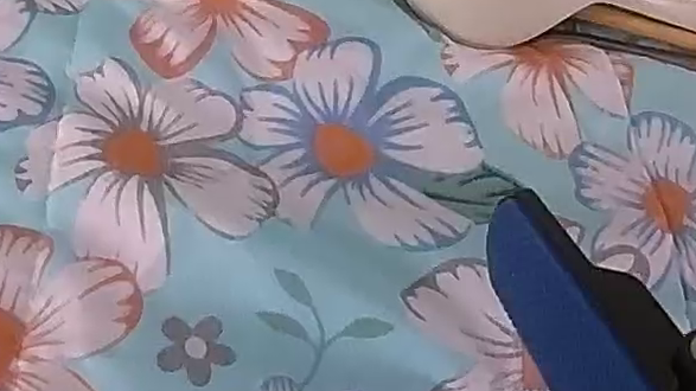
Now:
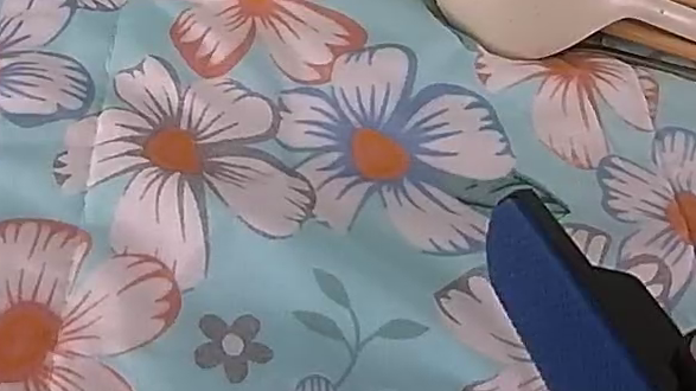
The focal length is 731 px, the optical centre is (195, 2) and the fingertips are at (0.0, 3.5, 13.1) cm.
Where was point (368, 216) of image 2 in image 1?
[331, 213]
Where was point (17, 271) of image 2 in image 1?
out of view
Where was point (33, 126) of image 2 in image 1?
out of view
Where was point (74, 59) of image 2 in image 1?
[35, 64]
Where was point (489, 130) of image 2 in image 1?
[456, 122]
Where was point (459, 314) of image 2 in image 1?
[426, 311]
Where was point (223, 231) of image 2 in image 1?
[183, 232]
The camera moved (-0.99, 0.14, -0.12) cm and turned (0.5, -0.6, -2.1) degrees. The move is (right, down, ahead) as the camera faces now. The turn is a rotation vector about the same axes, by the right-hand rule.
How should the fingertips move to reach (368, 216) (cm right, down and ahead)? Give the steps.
Same point in image 1: (331, 213)
Lens distortion: too large to triangulate
Estimated depth ≈ 18.1 cm
Right of the camera ≈ 4.5 cm
Down from the camera ≈ 5.6 cm
From the fingertips = (right, down, depth) - fingertips = (4.5, 5.6, 18.1) - (0.0, 3.5, 13.1) = (4.5, 2.1, 5.0) cm
Would the fingertips close on that exact spot? no
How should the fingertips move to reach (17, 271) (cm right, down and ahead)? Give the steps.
Same point in image 1: out of view, so can't triangulate
Estimated depth ≈ 16.8 cm
Right of the camera ≈ -4.4 cm
Down from the camera ≈ 6.7 cm
From the fingertips = (right, down, depth) - fingertips = (-4.4, 6.7, 16.8) - (0.0, 3.5, 13.1) = (-4.4, 3.2, 3.7) cm
Would the fingertips close on that exact spot? no
